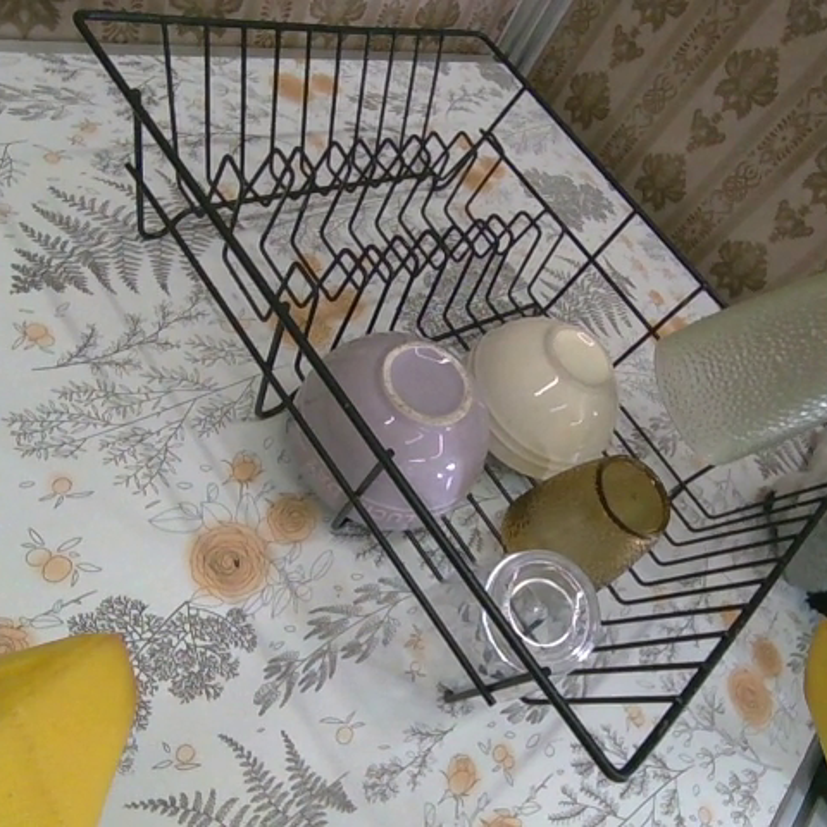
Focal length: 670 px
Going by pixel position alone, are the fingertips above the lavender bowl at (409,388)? no
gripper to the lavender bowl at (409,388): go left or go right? left
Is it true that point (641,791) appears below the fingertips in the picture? yes
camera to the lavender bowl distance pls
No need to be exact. 13 inches
